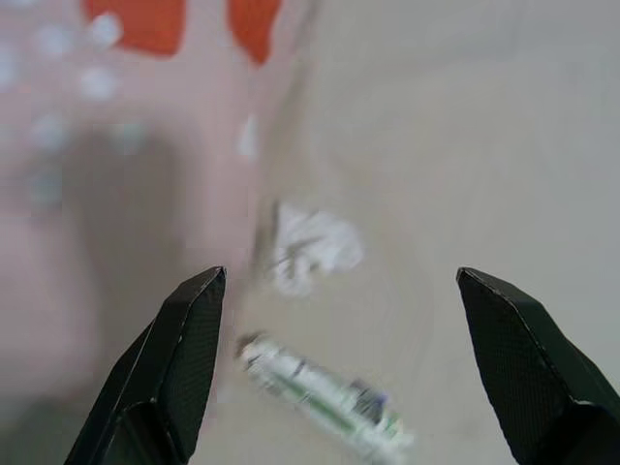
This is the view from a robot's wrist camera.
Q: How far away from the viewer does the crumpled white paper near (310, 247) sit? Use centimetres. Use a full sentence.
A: The crumpled white paper near (310, 247) lies at roughly 28.3 cm from the camera.
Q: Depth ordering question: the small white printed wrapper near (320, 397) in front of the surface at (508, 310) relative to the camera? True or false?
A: False.
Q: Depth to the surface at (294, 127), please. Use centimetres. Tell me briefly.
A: The depth at the surface at (294, 127) is 29.8 cm.
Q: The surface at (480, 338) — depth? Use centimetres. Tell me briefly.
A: The surface at (480, 338) is at a depth of 10.0 cm.
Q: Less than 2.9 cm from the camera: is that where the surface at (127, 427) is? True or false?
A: False.
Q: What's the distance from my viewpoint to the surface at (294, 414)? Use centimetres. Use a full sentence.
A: In camera coordinates, the surface at (294, 414) has a depth of 24.8 cm.
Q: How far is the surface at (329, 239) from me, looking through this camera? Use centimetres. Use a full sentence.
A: In this image, the depth of the surface at (329, 239) is roughly 29.0 cm.
